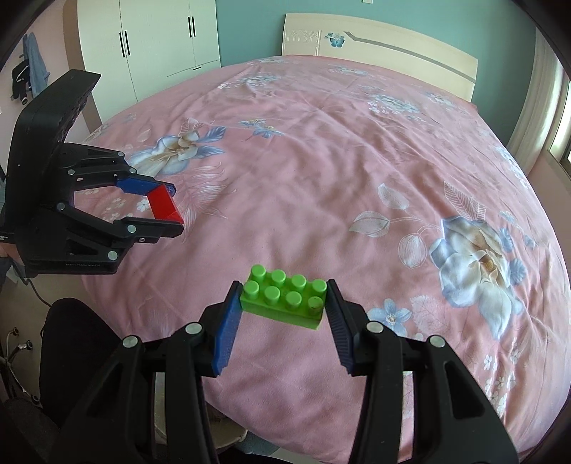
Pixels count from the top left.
depth from camera for the surface at (197, 337)
a. 68 millimeters
b. 35 millimeters
Answer:
a
What distance is there between the surface at (197, 337) and the green studded brick @ (284, 298)?
a. 75 millimeters
b. 48 millimeters
Answer:
b
For this image, determine the depth of the surface at (237, 127).
a. 419 millimeters
b. 197 millimeters
Answer:
a
For my depth test, please say which of the green studded brick @ (284, 298) and the surface at (314, 130) is the farther object.
a. the surface at (314, 130)
b. the green studded brick @ (284, 298)
Answer:
a
Which lies at a shorter distance from the camera: the surface at (207, 218) or the surface at (160, 271)?
a. the surface at (207, 218)
b. the surface at (160, 271)
Answer:
b
Estimate how far from the lens the surface at (306, 62) is.
a. 574 millimeters
b. 1196 millimeters
Answer:
b
Say the depth of the surface at (339, 195).
a. 167 millimeters
b. 307 millimeters
Answer:
b
